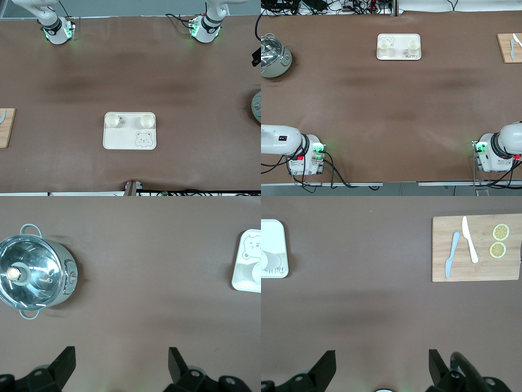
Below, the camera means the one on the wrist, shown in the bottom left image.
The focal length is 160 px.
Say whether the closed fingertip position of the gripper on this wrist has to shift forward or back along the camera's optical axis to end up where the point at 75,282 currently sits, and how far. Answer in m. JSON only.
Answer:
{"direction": "forward", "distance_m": 0.405}

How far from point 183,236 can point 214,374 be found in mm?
571

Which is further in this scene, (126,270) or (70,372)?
(126,270)

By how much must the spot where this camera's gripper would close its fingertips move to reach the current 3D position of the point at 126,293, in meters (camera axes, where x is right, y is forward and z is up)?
(-0.012, 0.464, 0.073)

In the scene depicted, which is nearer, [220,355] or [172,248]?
[172,248]

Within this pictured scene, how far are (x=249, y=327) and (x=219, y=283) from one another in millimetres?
214

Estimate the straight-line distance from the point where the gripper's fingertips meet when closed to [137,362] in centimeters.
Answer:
54.8

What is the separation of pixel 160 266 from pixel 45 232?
470 millimetres

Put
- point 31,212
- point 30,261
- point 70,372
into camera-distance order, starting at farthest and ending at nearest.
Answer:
point 31,212, point 30,261, point 70,372

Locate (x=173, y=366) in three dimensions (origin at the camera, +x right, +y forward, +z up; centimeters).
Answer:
(3.6, 13.5, -6.1)

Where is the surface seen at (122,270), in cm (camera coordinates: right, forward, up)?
(-3.4, 61.6, 10.0)

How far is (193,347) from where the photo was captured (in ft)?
2.11

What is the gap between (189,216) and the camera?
0.57m

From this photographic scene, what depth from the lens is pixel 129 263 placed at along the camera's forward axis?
24.07 inches

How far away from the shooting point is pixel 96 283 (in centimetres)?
63.0

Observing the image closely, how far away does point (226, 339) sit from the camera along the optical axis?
2.071ft

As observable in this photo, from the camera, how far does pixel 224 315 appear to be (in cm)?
61.8

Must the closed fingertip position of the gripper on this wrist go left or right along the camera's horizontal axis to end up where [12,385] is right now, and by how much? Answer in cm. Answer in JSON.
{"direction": "left", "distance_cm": 6.7}

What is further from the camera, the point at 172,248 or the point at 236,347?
the point at 236,347

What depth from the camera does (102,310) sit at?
2.112 ft

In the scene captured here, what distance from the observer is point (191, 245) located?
0.59 meters

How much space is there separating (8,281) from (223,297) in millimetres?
768

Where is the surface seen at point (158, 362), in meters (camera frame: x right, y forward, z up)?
(0.110, 0.661, -0.279)

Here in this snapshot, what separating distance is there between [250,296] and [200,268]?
22.2cm

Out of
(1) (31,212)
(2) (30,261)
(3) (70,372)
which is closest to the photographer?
(3) (70,372)

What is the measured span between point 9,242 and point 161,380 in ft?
2.50

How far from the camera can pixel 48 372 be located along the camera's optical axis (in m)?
0.12
